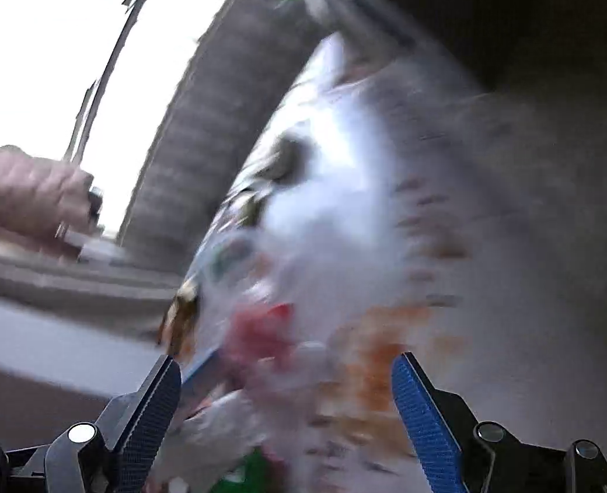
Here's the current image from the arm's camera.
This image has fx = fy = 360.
Depth-wise, which is further back, the point at (339, 231) or the point at (257, 171)?
(1) the point at (257, 171) (2) the point at (339, 231)
=> 1
In the actual world, the point at (257, 171) is how far from the point at (164, 29)?
(1) 183.7 inches (2) 112.4 inches (3) 68.8 inches (4) 300.2 inches
=> 3
Which one is closer to the lens, the point at (98, 469) or the point at (489, 418), in this image?
(1) the point at (489, 418) (2) the point at (98, 469)
=> 2
Who's farther from the camera here, the point at (346, 92) or the point at (349, 216)?
(1) the point at (349, 216) (2) the point at (346, 92)
=> 2
